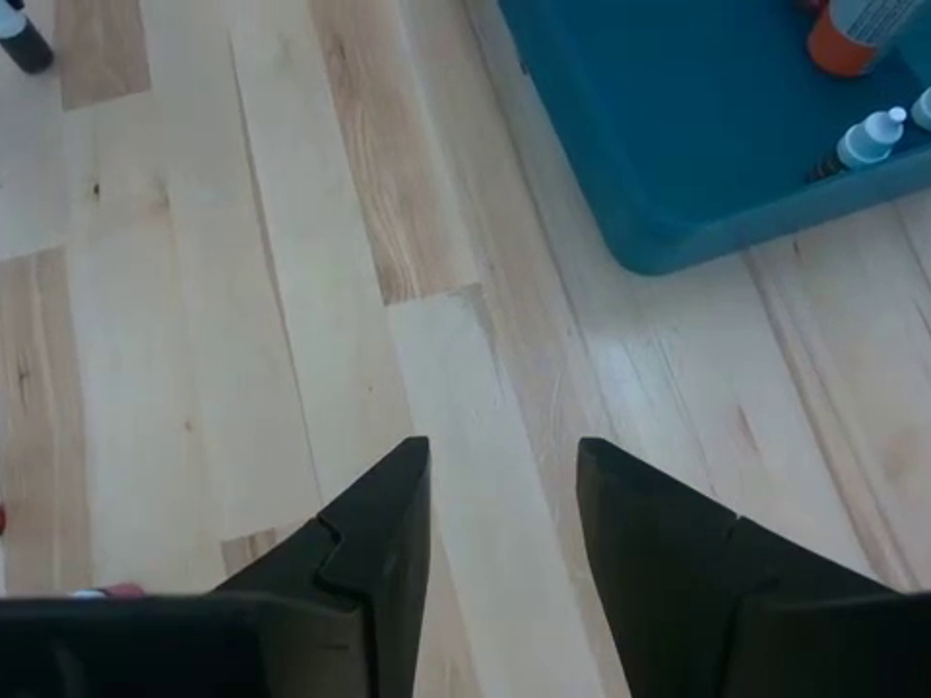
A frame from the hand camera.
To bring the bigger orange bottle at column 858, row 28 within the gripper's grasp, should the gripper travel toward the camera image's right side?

yes

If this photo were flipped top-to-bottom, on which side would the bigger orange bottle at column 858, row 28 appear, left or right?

right

